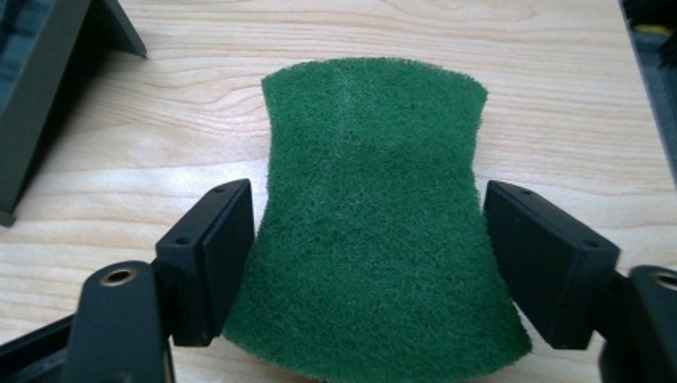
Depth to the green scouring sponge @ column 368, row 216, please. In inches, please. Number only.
3.1

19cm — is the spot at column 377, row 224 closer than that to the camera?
Yes.

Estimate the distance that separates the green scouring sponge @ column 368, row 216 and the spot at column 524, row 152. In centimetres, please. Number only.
8.7

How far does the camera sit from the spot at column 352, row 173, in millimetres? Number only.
84

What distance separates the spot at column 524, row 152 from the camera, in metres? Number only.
0.133

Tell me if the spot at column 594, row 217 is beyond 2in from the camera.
Yes.

